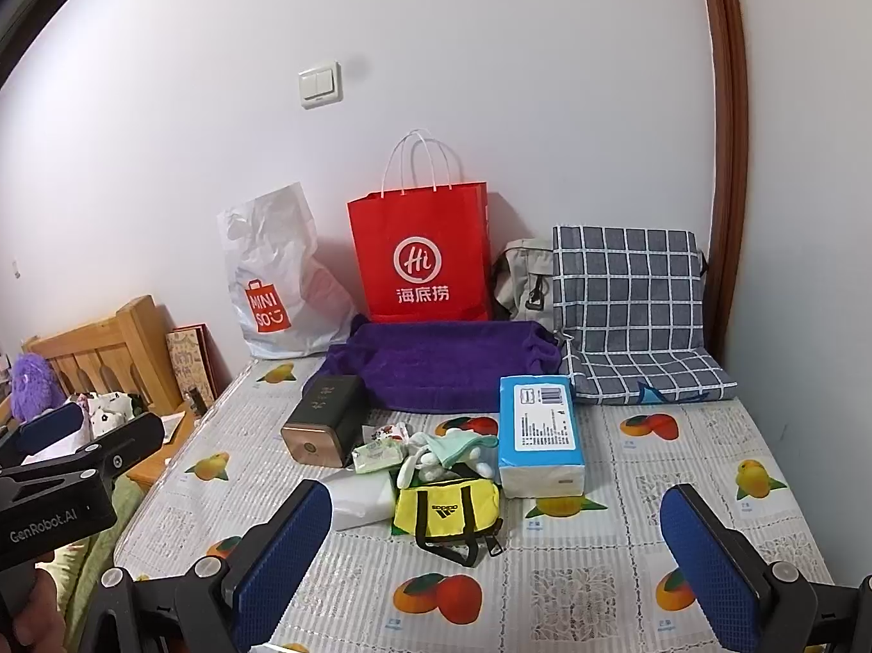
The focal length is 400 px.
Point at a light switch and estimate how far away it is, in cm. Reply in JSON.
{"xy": [321, 82], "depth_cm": 56.2}
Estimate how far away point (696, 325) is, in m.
0.623
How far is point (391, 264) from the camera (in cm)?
66.1
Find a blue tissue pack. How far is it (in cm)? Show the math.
Pixel: (539, 440)
Endpoints: (498, 436), (578, 436)
Apparent size = 578 - 498 = 80 px
Real size ≈ 8.7 cm
Distance from the camera = focal length × real size / apparent size = 400 × 8.7 / 80 = 43.5 cm
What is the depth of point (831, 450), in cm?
42.0
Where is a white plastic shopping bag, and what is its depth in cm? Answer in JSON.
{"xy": [293, 308], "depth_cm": 61.7}
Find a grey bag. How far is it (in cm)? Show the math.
Pixel: (521, 267)
Endpoints: (522, 239), (524, 320)
Apparent size = √((524 - 522)² + (320 - 239)²) = 81 px
Real size ≈ 14.3 cm
Distance from the camera = focal length × real size / apparent size = 400 × 14.3 / 81 = 70.6 cm
